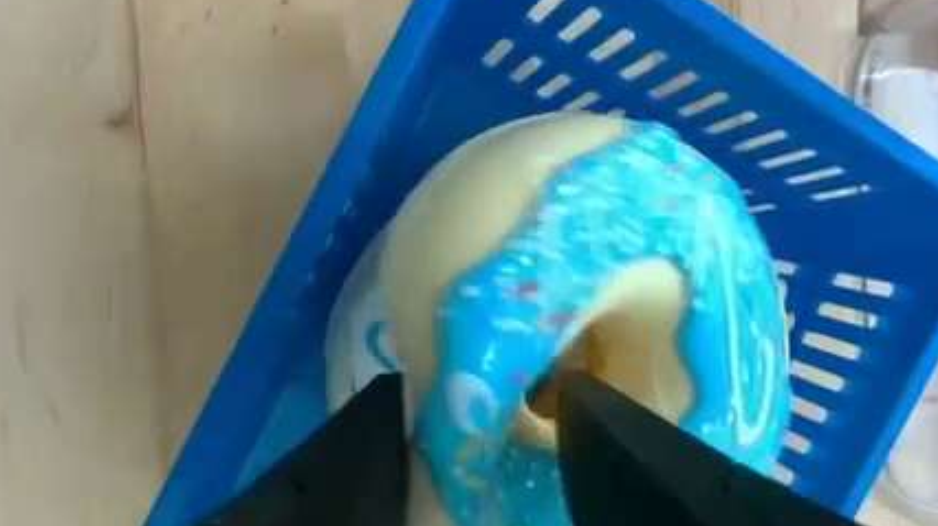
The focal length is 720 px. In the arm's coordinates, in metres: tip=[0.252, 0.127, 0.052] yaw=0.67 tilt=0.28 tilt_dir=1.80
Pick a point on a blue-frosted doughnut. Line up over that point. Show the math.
Blue-frosted doughnut: pixel (732, 335)
Going straight down, the gripper lands at: (496, 411)
Offset right in the picture ≈ 0.034 m
Offset up in the picture ≈ 0.012 m
Picture right, in the arm's axes = (cos(yaw), sin(yaw)) = (cos(0.67), sin(0.67)) = (0.784, 0.621)
Picture up, in the arm's axes = (-sin(yaw), cos(yaw)) = (-0.621, 0.784)
Move = offset right × picture right + offset up × picture up = 0.034 × (0.784, 0.621) + 0.012 × (-0.621, 0.784) = (0.019, 0.031) m
Target = tip + move = (0.252, 0.127) + (0.019, 0.031) = (0.271, 0.158) m
Length of the move = √(0.019² + 0.031²) = 0.036 m
Lined up before moving (within 0.02 m)? 0.036 ≥ 0.02, so no
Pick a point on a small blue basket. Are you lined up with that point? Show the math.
Small blue basket: pixel (762, 163)
Going straight down, the gripper lands at: (496, 411)
Offset right in the picture ≈ 0.061 m
Offset up in the picture ≈ 0.040 m
Picture right, in the arm's axes = (cos(yaw), sin(yaw)) = (cos(0.67), sin(0.67)) = (0.784, 0.621)
Picture up, in the arm's axes = (-sin(yaw), cos(yaw)) = (-0.621, 0.784)
Move = offset right × picture right + offset up × picture up = 0.061 × (0.784, 0.621) + 0.040 × (-0.621, 0.784) = (0.023, 0.069) m
Target = tip + move = (0.252, 0.127) + (0.023, 0.069) = (0.275, 0.196) m
Length of the move = √(0.023² + 0.069²) = 0.073 m
Lined up (within 0.02 m)? 0.073 ≥ 0.02, so no
